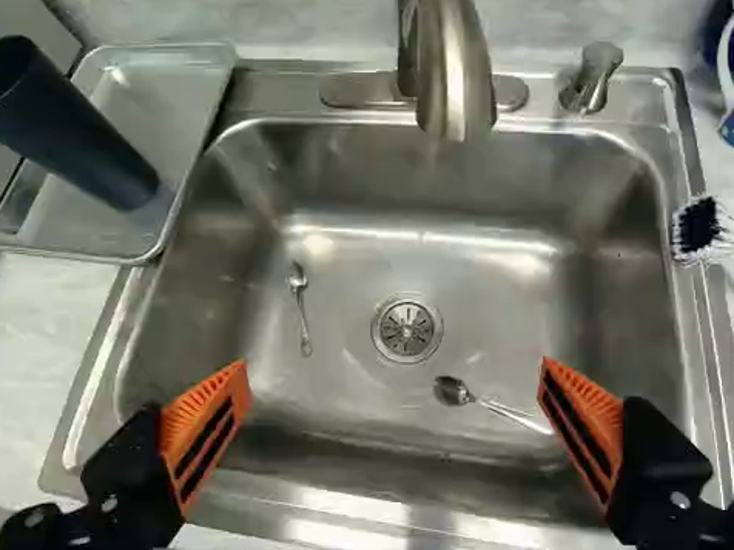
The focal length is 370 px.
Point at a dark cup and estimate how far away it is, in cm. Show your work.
Position in the image: (62, 139)
Edges: (35, 162), (79, 93)
Size in the image = sqrt((79 - 35)**2 + (162 - 93)**2) = 82 px
Real size ~ 7.7 cm
Depth = focal length * real size / size in the image = 370 * 7.7 / 82 = 34.7 cm
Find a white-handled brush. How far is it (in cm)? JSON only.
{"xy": [710, 230], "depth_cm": 32.3}
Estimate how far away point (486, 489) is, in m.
0.387
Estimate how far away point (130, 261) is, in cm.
40.4
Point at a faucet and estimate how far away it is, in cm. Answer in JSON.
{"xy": [443, 54], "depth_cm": 22.3}
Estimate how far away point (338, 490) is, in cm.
32.4
